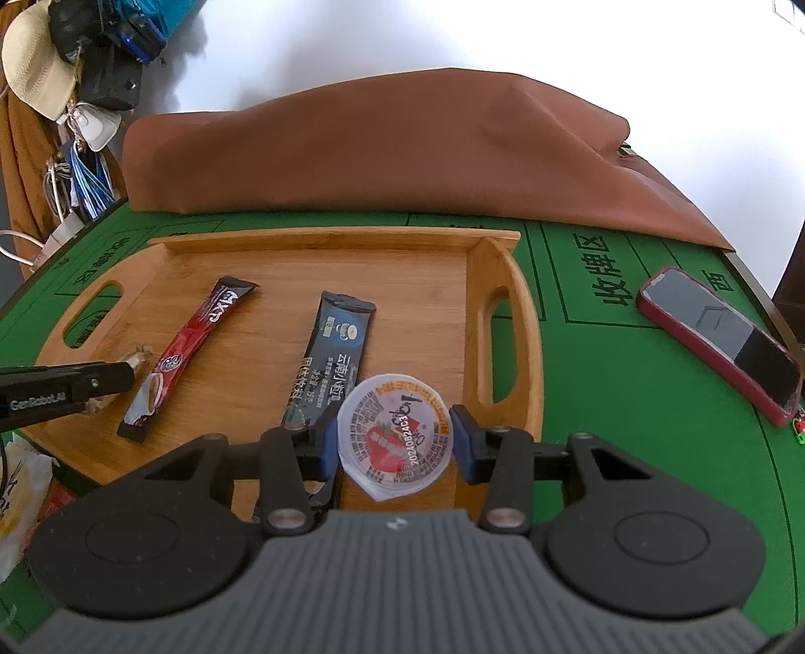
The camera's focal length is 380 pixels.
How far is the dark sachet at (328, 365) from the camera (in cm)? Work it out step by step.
Physical size: about 3.1 cm
Edge pixels: (304, 358), (357, 375)
Apparent size = sqrt((357 - 304)^2 + (375 - 358)^2) = 56 px
Depth = focal length * physical size / apparent size = 380 * 3.1 / 56 = 21.0 cm
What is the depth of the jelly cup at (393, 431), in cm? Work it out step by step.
Physical size: about 4.2 cm
Edge pixels: (385, 374), (403, 496)
Apparent size = sqrt((403 - 385)^2 + (496 - 374)^2) = 123 px
Depth = focal length * physical size / apparent size = 380 * 4.2 / 123 = 13.0 cm
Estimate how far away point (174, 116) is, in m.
0.46
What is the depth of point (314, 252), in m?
0.31
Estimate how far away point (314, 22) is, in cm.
63.6
